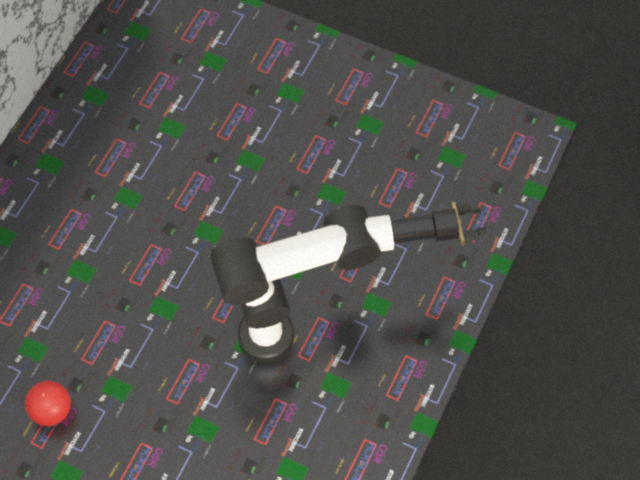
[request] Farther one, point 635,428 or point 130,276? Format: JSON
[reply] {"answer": "point 635,428"}
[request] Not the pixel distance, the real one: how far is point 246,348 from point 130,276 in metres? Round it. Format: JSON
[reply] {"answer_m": 0.3}
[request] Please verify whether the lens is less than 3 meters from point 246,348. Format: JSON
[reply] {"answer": true}
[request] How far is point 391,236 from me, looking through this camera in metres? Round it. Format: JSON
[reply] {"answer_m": 2.4}
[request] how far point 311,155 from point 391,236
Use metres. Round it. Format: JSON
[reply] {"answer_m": 0.4}
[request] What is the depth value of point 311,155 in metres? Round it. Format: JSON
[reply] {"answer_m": 2.7}
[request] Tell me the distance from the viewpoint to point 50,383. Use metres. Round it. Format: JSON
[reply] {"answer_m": 2.5}
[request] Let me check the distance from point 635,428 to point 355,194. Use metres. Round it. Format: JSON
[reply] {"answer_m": 0.9}
